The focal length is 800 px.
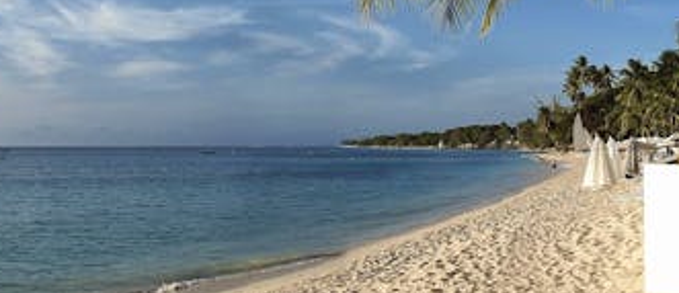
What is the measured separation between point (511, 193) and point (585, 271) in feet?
74.5

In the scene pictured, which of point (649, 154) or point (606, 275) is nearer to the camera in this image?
point (606, 275)

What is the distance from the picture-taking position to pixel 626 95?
197 feet

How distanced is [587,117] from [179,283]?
6875cm

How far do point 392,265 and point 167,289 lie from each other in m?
3.69

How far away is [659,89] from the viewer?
1932 inches

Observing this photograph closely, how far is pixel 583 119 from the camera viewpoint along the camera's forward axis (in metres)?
77.3

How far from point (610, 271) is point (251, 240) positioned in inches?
469

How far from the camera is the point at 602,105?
249 feet

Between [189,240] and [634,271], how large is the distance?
13342 mm

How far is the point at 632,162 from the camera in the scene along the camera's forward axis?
24.9 meters

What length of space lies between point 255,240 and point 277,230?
7.40 ft

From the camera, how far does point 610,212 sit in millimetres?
15365

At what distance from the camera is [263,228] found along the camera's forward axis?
74.3ft

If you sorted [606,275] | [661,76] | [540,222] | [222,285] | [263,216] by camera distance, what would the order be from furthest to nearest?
[661,76], [263,216], [540,222], [222,285], [606,275]

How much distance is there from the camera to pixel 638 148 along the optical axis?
26047 mm

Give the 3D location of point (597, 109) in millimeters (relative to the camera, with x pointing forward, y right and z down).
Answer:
(75977, 24686, -3572)

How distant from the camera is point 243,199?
3487 centimetres

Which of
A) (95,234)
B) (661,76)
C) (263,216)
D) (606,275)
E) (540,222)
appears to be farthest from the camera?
(661,76)

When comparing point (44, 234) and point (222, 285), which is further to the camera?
point (44, 234)

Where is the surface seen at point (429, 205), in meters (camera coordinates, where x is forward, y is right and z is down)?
(28.72, 3.25, 2.12)

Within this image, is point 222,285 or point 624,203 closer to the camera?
point 222,285

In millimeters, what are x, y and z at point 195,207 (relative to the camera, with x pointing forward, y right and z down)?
(30706, -5517, 2345)
